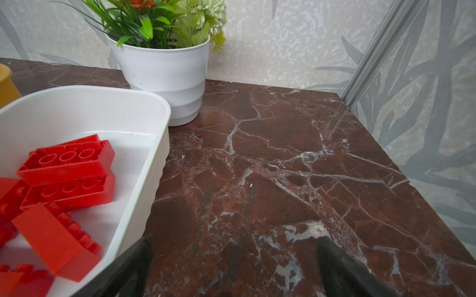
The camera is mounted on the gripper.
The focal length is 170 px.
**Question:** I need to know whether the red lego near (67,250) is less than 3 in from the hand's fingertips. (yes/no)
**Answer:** no

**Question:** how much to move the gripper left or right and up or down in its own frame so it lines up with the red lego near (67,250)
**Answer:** 4.9 in left and 1.3 in down

